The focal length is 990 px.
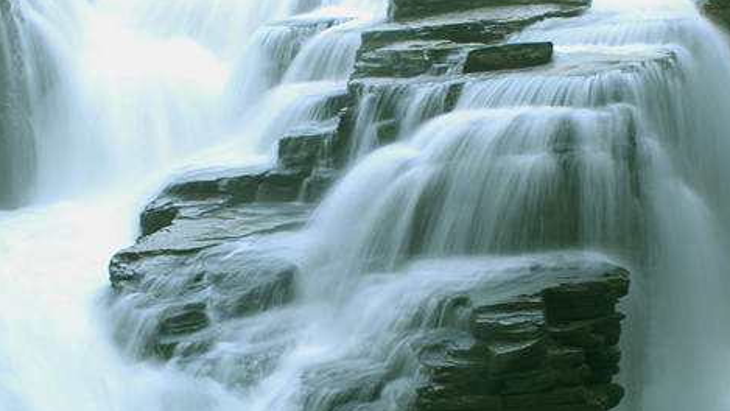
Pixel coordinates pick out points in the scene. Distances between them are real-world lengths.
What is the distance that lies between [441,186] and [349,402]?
233 cm

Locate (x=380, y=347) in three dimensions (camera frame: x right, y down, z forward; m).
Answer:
(0.12, 1.05, 7.23)

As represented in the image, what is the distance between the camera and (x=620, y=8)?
39.1ft

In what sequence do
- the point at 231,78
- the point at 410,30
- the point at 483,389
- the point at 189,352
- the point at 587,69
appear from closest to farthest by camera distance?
the point at 483,389 → the point at 189,352 → the point at 587,69 → the point at 410,30 → the point at 231,78

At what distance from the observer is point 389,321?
291 inches

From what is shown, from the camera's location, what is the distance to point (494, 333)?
651cm

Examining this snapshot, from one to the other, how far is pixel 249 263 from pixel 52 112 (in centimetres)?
651

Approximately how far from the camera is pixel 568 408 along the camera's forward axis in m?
6.51

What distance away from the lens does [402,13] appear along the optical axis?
41.3 feet

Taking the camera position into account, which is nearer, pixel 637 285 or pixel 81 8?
pixel 637 285

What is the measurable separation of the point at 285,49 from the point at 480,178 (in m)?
5.90

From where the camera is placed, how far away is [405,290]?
302 inches

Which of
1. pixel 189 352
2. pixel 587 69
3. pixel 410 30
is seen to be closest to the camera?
pixel 189 352

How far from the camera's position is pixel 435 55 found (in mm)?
10615

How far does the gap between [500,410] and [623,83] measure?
3902mm

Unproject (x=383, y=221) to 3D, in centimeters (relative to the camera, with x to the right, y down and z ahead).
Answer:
(16, 14, 845)

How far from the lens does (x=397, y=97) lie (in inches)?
382

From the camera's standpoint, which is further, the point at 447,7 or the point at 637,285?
the point at 447,7

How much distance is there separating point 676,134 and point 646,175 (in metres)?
0.98

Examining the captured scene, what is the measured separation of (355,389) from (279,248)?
2.23m

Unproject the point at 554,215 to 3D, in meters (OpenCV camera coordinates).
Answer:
(1.54, 0.09, 8.01)

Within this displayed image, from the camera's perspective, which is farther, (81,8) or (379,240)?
(81,8)

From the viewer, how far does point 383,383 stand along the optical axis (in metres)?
6.86
